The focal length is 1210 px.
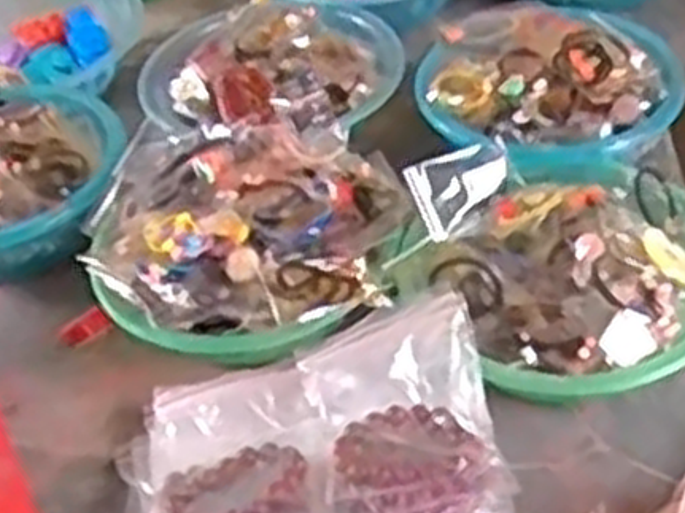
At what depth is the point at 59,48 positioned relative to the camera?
1255 mm

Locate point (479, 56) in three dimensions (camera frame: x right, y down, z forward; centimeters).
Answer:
(12.0, -17.5, 105.7)

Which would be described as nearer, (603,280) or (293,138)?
(603,280)

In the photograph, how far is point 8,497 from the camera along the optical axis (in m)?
0.884

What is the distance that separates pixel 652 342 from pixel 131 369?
39.6 centimetres

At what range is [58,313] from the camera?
3.314 ft

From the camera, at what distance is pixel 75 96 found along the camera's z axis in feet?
3.706

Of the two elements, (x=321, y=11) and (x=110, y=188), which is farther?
(x=321, y=11)

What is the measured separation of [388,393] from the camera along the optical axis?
32.03 inches

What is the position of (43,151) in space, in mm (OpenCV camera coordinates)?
(-260, -91, 1059)

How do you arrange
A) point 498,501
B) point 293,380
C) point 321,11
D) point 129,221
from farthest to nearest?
point 321,11 → point 129,221 → point 293,380 → point 498,501

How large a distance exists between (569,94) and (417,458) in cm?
37.2

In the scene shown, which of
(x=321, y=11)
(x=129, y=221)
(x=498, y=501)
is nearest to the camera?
(x=498, y=501)

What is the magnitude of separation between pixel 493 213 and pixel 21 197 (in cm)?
40.3

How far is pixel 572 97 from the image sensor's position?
984 mm

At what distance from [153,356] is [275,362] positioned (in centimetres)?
13.0

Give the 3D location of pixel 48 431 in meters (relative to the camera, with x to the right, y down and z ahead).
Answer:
(-0.222, 0.132, 0.921)

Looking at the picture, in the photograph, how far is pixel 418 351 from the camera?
0.820m

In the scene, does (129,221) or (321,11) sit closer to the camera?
(129,221)

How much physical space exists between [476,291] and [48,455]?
0.340 meters

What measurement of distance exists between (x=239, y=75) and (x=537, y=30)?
26.8 centimetres

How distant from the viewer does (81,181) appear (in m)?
1.040

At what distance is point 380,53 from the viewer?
1.141 metres
